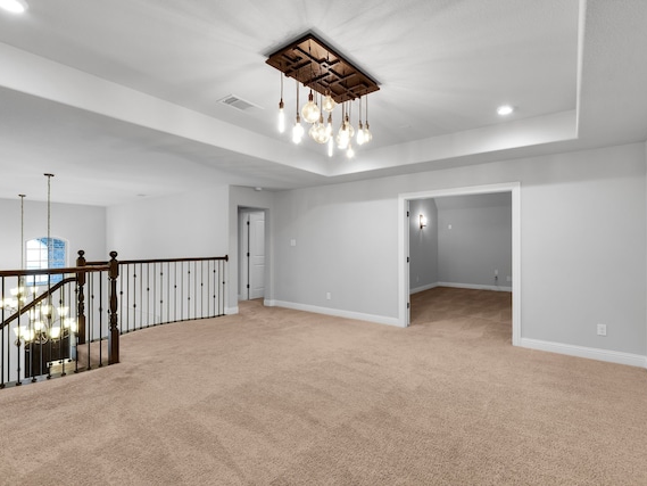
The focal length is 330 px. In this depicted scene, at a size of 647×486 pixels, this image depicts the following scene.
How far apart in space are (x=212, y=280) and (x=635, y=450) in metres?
6.09

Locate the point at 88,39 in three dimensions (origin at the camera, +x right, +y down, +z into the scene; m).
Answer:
(-1.59, -1.38, 2.29)

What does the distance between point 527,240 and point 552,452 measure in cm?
274

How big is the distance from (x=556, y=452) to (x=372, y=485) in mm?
1194

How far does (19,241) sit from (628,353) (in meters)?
11.7

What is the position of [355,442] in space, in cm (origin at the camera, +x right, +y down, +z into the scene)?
(21, 127, 211)

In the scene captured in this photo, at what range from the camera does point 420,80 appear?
279 cm

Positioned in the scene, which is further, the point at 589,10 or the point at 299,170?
the point at 299,170

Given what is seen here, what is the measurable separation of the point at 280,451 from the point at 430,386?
1.51 m

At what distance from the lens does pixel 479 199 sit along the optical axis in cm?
888

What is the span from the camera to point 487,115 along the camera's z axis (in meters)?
3.51

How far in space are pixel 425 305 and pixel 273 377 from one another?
4.49 metres

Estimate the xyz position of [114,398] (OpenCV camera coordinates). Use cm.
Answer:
(-170, 127, 274)

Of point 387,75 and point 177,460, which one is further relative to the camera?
point 387,75

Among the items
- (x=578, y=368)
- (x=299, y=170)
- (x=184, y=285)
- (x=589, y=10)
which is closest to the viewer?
(x=589, y=10)

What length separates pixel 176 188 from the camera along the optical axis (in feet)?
22.5

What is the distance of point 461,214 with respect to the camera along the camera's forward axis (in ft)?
31.2

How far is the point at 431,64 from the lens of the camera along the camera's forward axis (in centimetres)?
254

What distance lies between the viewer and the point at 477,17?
2003 mm

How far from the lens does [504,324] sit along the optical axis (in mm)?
5103

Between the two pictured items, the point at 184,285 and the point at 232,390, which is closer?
the point at 232,390

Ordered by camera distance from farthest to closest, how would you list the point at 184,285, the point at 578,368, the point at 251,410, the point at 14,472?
the point at 184,285
the point at 578,368
the point at 251,410
the point at 14,472

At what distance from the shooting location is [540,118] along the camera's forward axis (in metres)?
3.51
